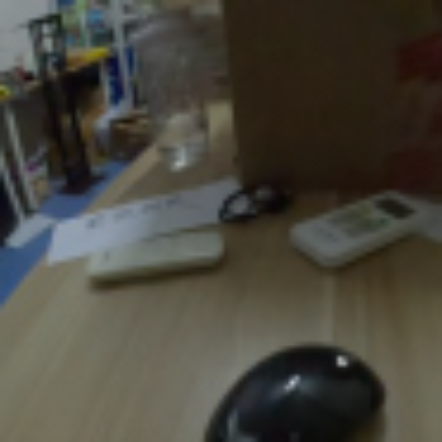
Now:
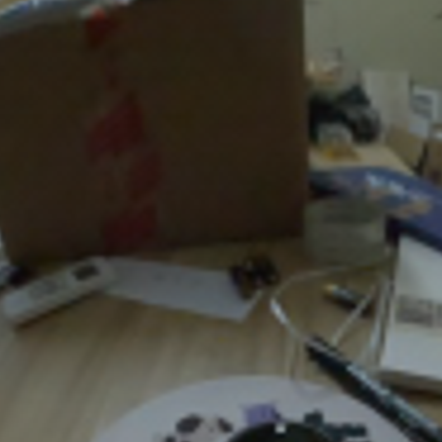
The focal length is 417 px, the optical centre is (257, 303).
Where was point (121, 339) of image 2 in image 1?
out of view
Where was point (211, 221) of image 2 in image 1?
out of view
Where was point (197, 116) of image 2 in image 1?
out of view
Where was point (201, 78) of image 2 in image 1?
out of view
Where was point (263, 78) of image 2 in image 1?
out of view
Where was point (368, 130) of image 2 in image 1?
out of view
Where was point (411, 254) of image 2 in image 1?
out of view
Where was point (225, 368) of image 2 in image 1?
out of view
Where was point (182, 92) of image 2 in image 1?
out of view
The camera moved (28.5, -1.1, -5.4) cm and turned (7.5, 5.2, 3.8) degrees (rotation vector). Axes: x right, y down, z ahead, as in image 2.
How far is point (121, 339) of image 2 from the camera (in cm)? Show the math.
Same point in image 1: out of view, so can't triangulate
Depth ~ 36.5 cm
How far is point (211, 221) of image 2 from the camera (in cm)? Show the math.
Same point in image 1: out of view, so can't triangulate
Depth ~ 49.9 cm
